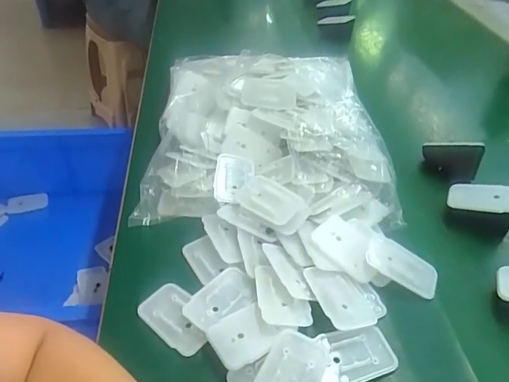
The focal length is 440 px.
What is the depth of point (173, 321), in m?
0.381
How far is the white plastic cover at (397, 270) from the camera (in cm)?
41.6
